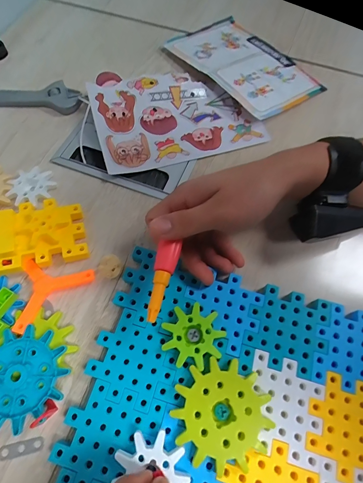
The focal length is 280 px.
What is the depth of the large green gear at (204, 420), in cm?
21.5
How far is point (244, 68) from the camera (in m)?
0.396
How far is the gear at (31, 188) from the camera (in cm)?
31.0
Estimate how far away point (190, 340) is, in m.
0.233
